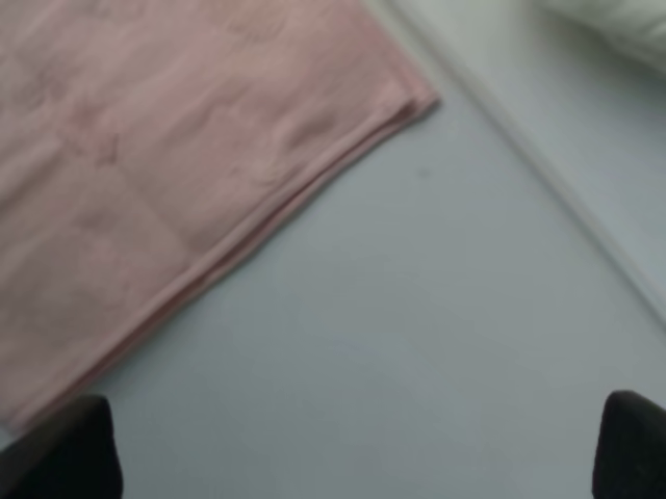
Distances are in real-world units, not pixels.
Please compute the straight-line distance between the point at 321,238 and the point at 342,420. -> 8.0 cm
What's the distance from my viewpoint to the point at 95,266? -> 27.2 cm
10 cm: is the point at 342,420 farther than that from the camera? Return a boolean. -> true
